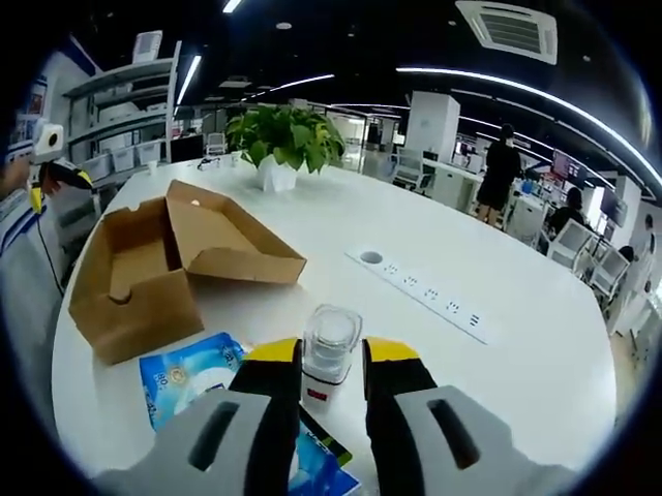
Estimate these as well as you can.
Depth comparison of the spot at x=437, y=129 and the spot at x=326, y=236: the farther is the spot at x=437, y=129.
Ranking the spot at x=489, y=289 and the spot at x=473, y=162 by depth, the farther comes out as the spot at x=473, y=162.
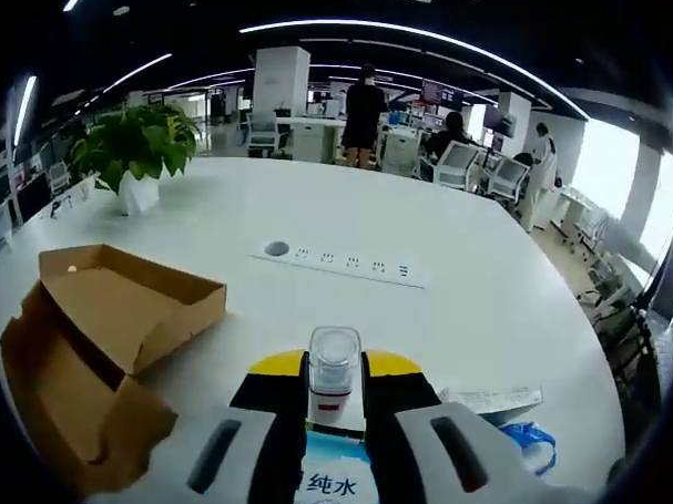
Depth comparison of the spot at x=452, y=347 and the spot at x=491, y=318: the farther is the spot at x=491, y=318.
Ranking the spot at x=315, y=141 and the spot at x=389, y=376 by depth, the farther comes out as the spot at x=315, y=141.
